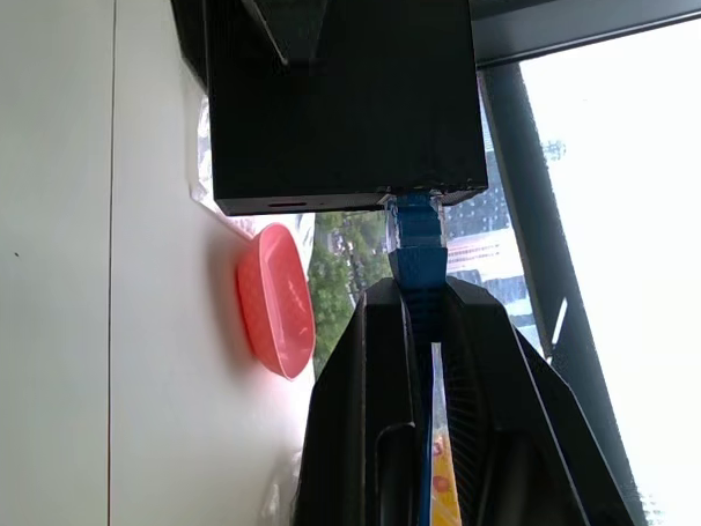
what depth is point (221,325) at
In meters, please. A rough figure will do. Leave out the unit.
0.42
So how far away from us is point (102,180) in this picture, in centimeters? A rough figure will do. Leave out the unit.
29
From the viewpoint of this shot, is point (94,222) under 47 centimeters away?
yes
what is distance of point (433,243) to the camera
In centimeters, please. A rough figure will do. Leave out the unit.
9
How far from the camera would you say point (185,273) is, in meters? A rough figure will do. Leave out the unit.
0.38
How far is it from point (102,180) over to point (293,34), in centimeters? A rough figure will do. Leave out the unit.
24
